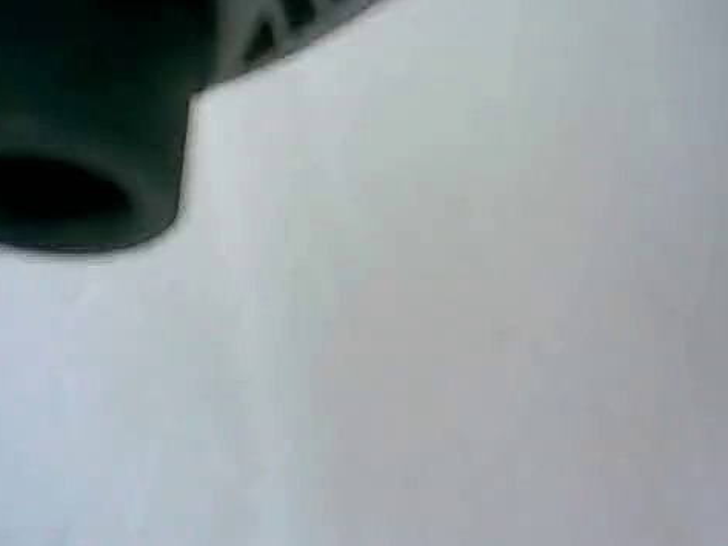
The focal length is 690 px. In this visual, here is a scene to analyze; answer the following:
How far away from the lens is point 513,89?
8.96 inches

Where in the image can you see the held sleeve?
(46, 139)

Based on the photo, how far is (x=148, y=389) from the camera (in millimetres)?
233

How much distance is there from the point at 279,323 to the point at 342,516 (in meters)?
0.066

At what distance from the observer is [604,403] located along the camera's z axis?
0.724 ft

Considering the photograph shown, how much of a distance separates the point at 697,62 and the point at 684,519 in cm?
14.8

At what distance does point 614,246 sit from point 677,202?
0.98 inches

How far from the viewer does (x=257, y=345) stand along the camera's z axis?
0.231 m

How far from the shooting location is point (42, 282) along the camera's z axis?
0.239 metres

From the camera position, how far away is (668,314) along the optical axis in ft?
0.721

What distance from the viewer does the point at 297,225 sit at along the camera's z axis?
0.761 ft

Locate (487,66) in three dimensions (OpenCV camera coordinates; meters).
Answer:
(0.041, -0.068, 0.229)

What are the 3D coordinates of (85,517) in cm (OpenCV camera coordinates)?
(-9.2, 8.1, 23.4)

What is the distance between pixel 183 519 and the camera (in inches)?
9.09

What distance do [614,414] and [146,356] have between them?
15.5cm
